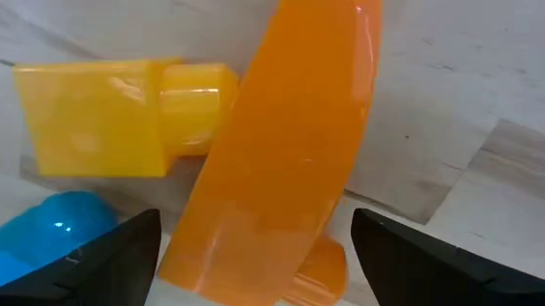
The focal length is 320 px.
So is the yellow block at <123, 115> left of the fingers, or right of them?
Left.
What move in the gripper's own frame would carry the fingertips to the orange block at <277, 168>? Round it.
0 inches right, 1 inch up, 1 inch back.
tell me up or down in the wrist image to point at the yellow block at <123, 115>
Up.
